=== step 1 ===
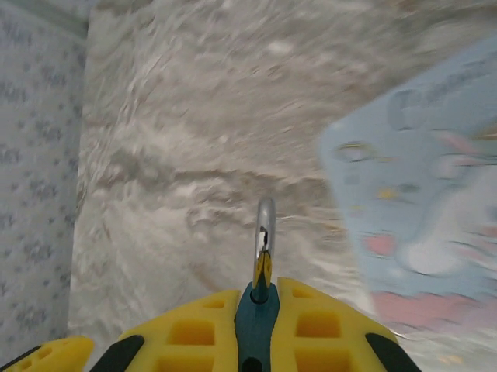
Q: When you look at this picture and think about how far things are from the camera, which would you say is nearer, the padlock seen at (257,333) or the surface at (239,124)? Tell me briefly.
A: The padlock seen at (257,333) is closer.
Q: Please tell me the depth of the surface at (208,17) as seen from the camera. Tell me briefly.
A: Roughly 38.6cm.
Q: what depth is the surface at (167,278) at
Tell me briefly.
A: Estimated at 38.1cm.
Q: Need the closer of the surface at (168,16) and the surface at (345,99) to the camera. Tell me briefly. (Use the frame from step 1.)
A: The surface at (345,99) is in front.
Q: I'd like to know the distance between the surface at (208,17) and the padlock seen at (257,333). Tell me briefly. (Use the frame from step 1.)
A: 41.0cm
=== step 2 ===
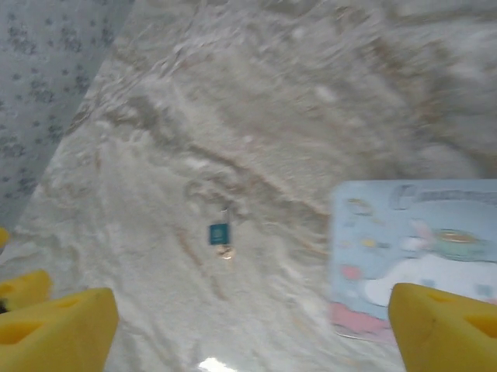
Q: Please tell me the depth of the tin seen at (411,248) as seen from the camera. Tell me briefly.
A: The depth is 23.7cm.
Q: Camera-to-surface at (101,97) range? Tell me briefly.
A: About 53.9cm.
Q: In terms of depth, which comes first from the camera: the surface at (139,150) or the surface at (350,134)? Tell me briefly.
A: The surface at (350,134).
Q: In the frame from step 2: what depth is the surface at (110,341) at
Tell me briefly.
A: Somewhere near 9.2cm.
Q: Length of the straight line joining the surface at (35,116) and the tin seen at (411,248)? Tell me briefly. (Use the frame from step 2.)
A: It comes to 64.6cm.
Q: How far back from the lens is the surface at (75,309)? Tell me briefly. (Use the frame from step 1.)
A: I'd estimate 50.7cm.
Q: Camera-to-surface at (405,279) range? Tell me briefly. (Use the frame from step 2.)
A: The depth is 23.2cm.
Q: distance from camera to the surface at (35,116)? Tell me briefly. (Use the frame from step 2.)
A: Around 56.3cm.
